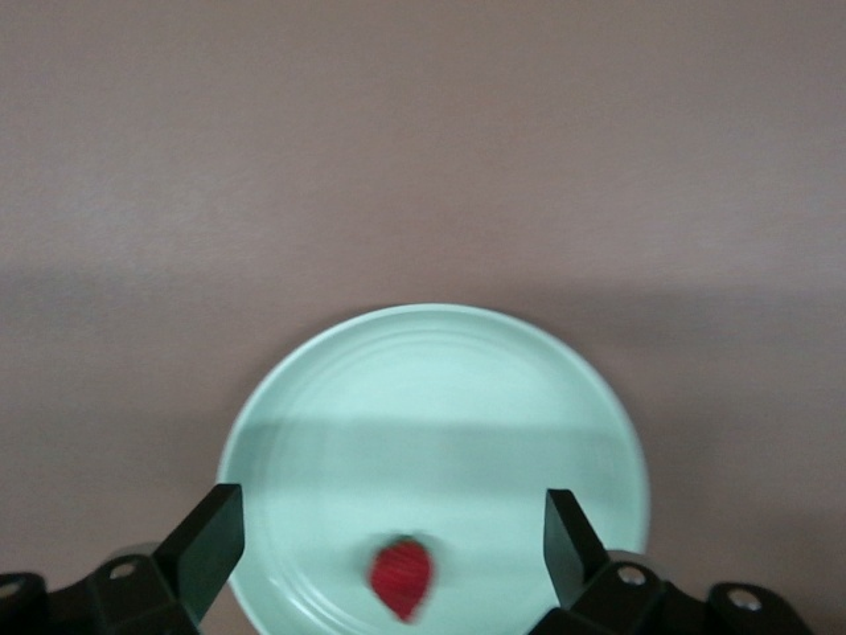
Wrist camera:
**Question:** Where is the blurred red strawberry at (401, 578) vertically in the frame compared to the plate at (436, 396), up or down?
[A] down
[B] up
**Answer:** A

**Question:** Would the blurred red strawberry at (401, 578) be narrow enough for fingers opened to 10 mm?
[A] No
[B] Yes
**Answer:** A

